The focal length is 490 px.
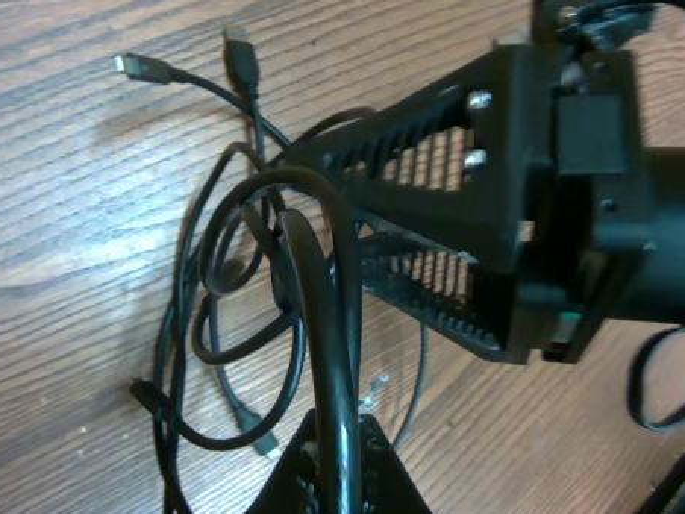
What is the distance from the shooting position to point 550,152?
0.124 m

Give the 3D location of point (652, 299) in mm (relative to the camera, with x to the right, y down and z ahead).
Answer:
(90, 12, 140)

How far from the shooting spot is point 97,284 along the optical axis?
246 mm

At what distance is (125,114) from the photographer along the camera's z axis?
0.262 m

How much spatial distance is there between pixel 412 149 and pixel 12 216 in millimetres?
195

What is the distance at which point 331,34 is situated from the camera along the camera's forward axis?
1.072ft

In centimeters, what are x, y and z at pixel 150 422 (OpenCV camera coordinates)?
(-9.7, 8.4, 24.9)

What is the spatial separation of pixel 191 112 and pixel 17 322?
0.455ft

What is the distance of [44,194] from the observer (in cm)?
24.0

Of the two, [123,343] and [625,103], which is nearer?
[625,103]

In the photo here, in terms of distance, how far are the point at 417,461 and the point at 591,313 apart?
0.212 m

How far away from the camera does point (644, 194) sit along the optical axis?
114 mm

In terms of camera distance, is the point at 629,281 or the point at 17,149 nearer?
the point at 629,281

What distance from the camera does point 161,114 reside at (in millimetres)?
270

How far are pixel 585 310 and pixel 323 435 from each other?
0.104 metres

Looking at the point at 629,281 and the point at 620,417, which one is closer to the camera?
the point at 629,281

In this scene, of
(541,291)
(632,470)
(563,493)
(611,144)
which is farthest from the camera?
(632,470)

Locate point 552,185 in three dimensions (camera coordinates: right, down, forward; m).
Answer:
(0.054, -0.018, 0.126)

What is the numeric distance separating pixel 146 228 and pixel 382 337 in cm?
15.6

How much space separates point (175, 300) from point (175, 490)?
0.095m

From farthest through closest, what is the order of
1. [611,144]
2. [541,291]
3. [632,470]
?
[632,470], [541,291], [611,144]

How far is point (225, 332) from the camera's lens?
0.272 metres

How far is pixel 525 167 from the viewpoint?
4.78 inches
